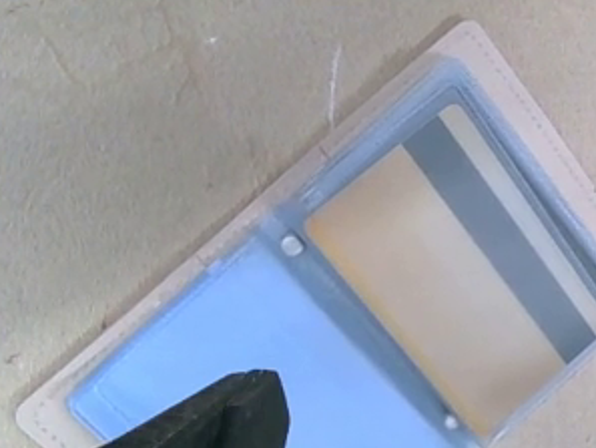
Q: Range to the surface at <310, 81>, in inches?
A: 9.6
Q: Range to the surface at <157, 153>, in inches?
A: 9.4
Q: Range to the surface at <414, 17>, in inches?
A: 9.8
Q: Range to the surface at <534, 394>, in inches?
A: 10.2
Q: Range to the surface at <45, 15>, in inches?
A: 9.0
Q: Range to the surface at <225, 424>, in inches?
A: 4.9
